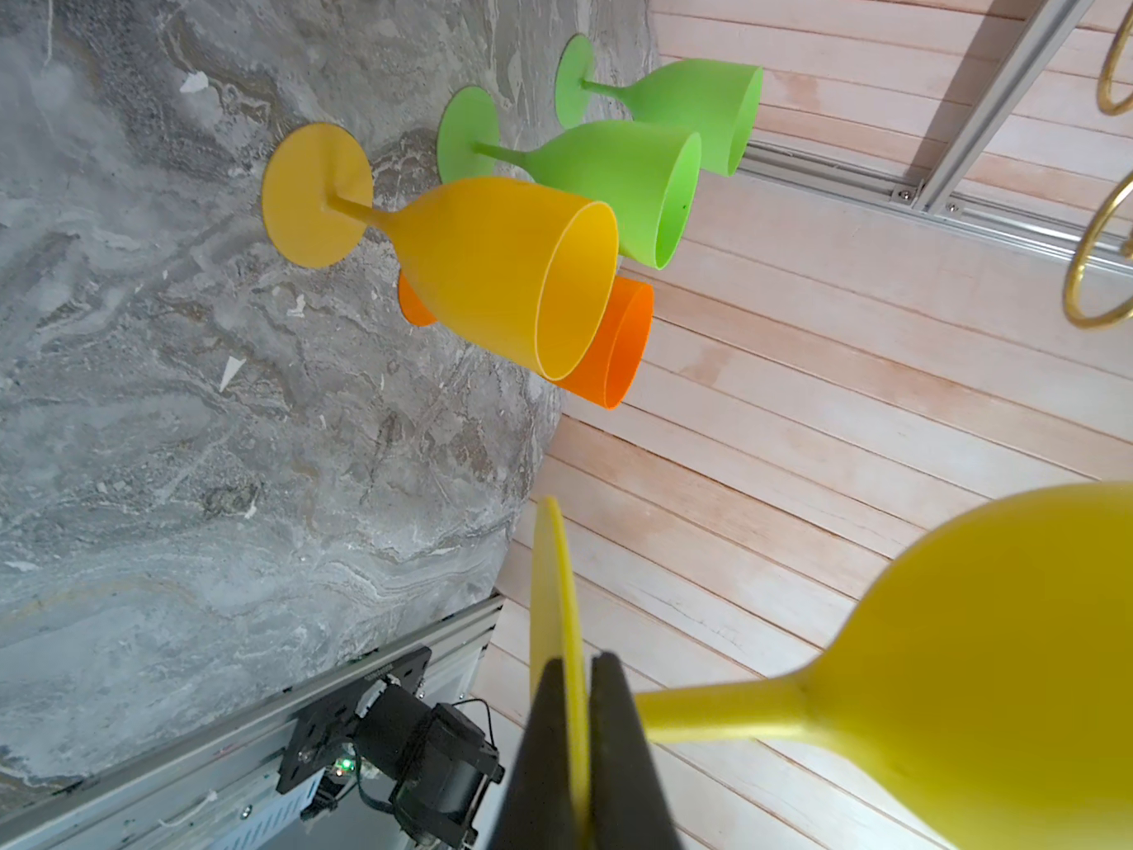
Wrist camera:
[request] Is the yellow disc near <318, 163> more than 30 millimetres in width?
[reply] Yes.
